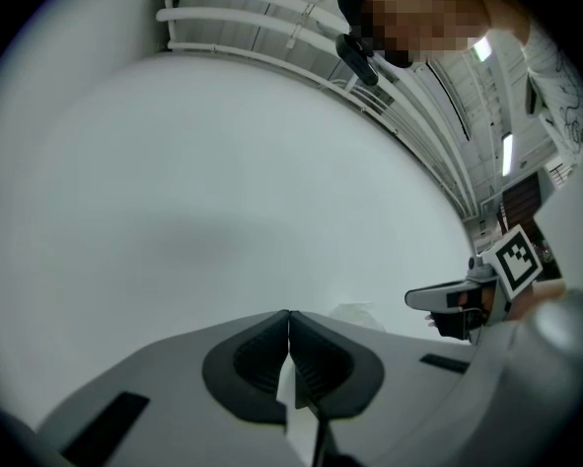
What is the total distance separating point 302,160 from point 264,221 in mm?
215

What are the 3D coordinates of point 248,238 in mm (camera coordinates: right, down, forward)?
(-67, 7, 225)

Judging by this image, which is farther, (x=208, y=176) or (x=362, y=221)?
(x=362, y=221)

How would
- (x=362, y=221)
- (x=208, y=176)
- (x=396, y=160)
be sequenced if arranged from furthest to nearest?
(x=396, y=160), (x=362, y=221), (x=208, y=176)

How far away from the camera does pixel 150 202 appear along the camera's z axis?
17.5 cm

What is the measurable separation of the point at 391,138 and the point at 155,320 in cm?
167.8

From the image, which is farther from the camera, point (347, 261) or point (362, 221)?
point (362, 221)

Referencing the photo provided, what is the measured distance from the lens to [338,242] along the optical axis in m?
0.304

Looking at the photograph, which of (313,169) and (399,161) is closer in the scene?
(313,169)

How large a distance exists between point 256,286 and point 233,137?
32.3 centimetres

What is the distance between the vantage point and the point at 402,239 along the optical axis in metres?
0.449

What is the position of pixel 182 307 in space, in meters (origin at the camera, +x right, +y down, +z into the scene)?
(-0.139, 0.094, 0.150)

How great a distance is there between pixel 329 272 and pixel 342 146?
0.486m

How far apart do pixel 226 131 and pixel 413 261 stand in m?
0.686

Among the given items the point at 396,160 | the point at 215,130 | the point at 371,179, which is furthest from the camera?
the point at 396,160

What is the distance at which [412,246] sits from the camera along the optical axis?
0.474m

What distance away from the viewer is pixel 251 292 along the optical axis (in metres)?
0.196

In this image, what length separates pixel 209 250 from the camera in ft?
0.634

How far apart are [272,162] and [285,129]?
0.172m

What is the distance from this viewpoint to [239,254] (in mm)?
210

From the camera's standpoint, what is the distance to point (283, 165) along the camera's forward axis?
12.80 inches

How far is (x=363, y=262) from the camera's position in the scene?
0.316m

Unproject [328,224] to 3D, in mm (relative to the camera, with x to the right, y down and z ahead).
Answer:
(79, -19, 311)
